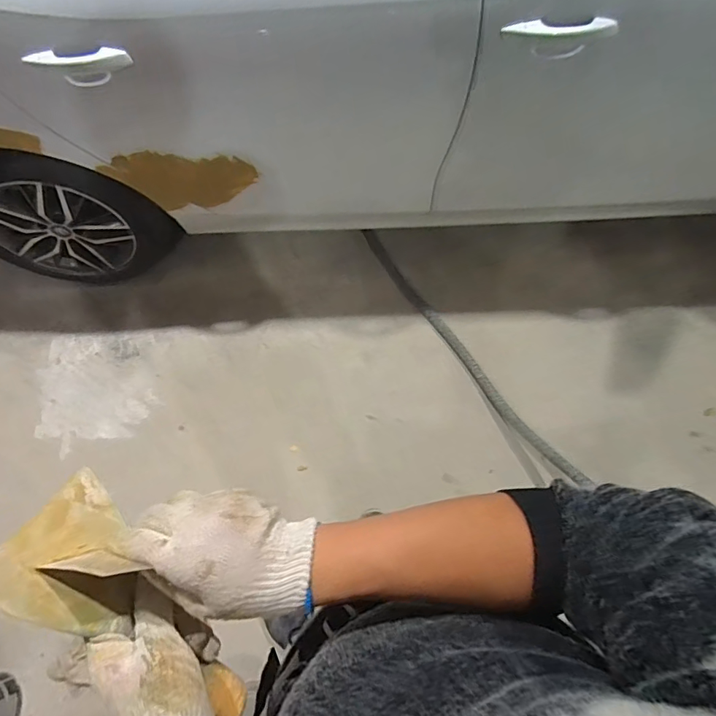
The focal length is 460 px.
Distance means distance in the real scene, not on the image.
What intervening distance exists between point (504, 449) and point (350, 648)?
48.69 inches

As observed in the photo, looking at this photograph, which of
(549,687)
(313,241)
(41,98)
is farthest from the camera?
(313,241)

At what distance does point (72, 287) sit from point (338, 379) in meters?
0.99

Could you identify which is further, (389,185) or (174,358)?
(174,358)

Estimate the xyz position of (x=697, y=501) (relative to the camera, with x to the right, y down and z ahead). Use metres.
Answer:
(0.211, 0.091, 0.336)

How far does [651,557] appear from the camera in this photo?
0.29 meters

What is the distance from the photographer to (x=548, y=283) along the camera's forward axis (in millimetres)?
1822

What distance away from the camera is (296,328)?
5.410 feet

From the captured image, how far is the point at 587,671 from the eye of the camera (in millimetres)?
324

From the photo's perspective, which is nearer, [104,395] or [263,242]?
[104,395]

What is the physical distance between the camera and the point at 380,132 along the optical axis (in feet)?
3.80

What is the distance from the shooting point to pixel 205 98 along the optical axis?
1066mm

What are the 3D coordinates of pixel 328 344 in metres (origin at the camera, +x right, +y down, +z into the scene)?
(-0.116, -0.050, 1.610)

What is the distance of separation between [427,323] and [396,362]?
18.5 cm

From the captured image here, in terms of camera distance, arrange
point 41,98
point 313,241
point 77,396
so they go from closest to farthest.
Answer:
point 41,98 → point 77,396 → point 313,241

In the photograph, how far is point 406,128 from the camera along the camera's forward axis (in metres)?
1.14

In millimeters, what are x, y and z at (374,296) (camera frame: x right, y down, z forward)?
(41, -226, 1725)

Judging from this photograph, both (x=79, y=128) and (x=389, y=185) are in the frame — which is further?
(x=389, y=185)

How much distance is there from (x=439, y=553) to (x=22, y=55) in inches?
45.70

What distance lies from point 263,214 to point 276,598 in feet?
4.06

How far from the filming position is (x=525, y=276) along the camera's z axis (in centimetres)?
184.3

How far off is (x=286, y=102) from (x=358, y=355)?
0.81m

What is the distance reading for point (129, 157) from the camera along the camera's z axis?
1070 millimetres
